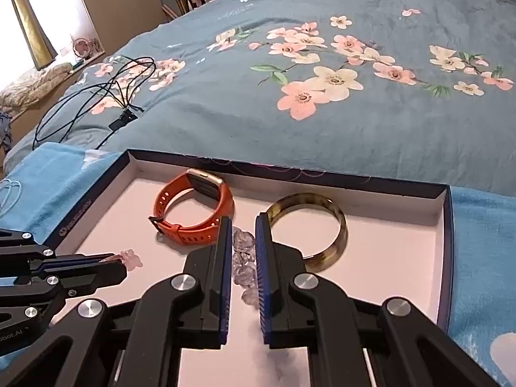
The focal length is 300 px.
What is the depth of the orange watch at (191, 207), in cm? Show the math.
Actual span ~ 6.1 cm
Edges: (173, 240), (212, 174)
Span in the image = sqrt((212 - 173)**2 + (240 - 174)**2) = 77 px
Distance from the camera = focal length * actual span / span in the image = 300 * 6.1 / 77 = 23.8 cm
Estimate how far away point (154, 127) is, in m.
0.51
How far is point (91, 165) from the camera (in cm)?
34.6
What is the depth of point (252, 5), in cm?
100.0
